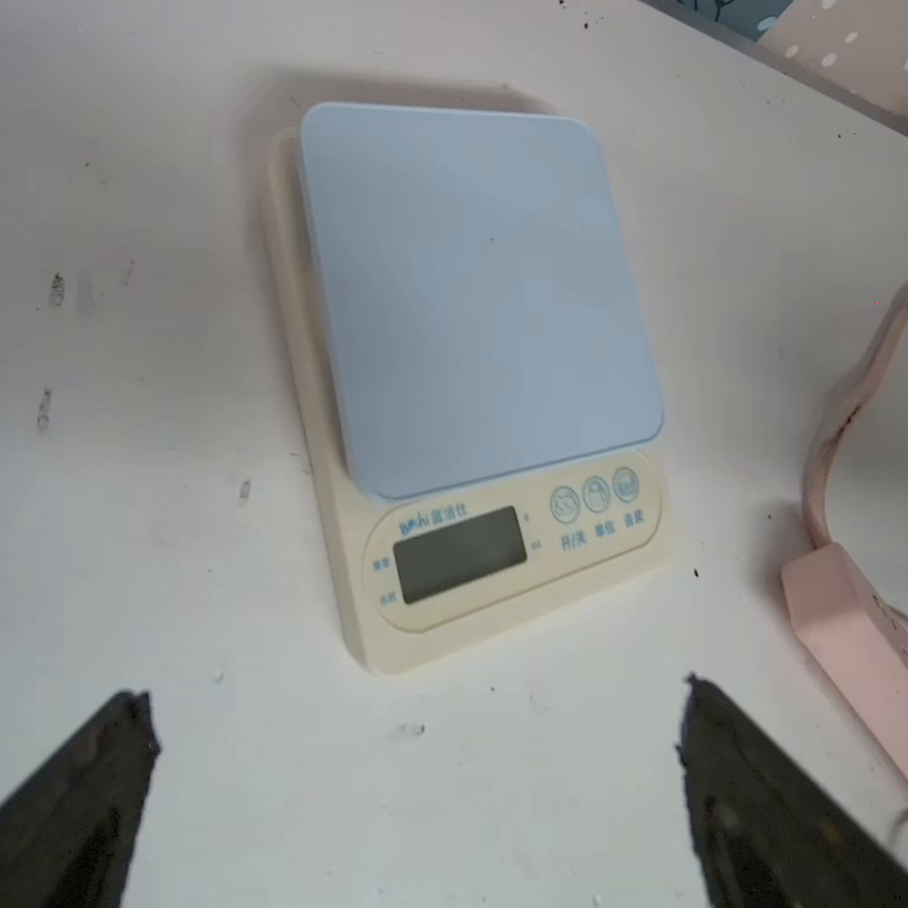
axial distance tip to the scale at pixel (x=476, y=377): 0.116m
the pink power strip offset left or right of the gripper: right: 0.176m
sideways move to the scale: right: 0.024m
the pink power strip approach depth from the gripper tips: 0.105m
